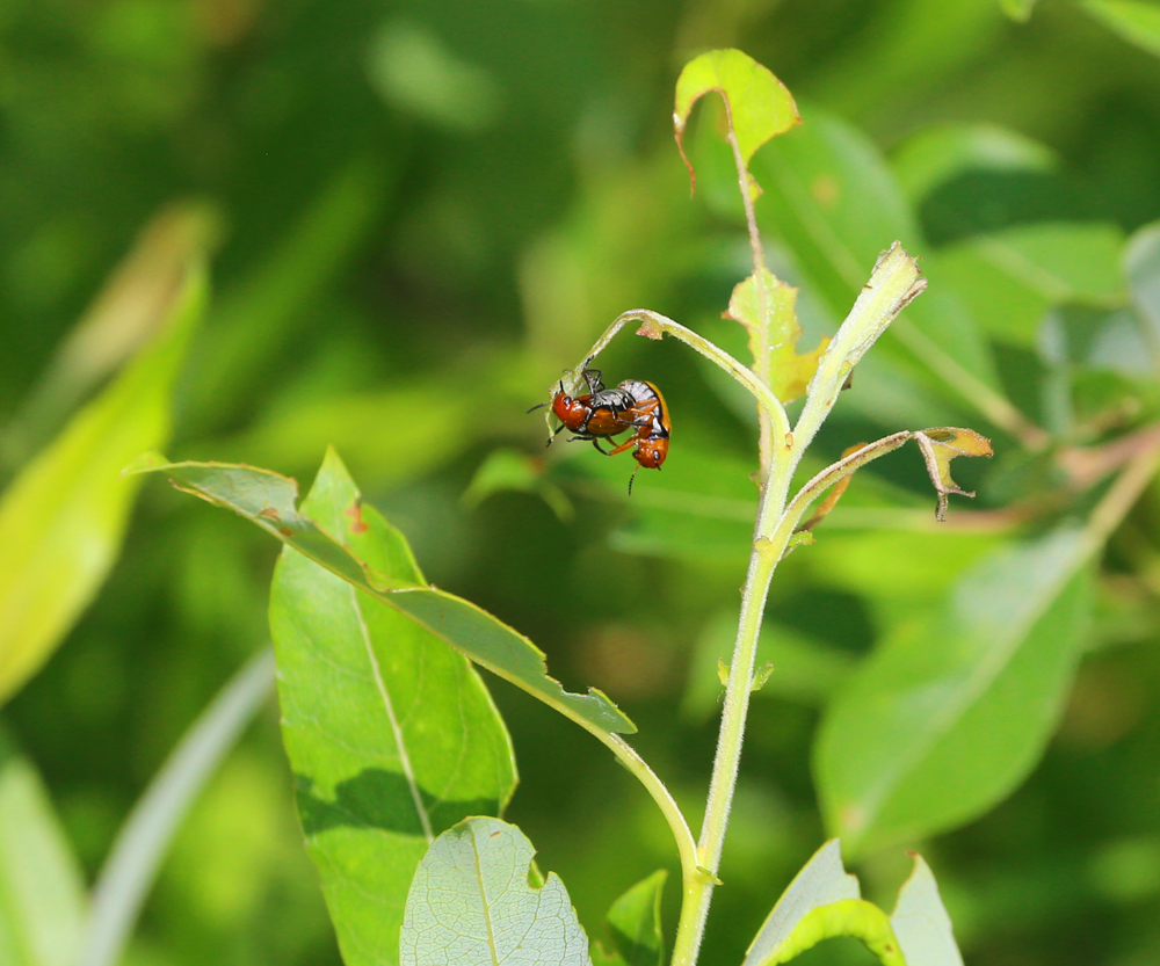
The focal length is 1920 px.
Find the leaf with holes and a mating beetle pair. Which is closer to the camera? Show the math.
Leaf with holes: at (388, 588), depth: about 18.3 cm
Mating beetle pair: at (616, 418), depth: about 23.1 cm
Depths: 18.3 < 23.1
Closer to the camera: leaf with holes
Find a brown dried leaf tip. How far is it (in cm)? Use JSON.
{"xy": [944, 454], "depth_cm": 19.1}
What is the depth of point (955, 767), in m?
0.287
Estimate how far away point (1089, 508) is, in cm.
30.7
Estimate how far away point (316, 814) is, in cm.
20.7
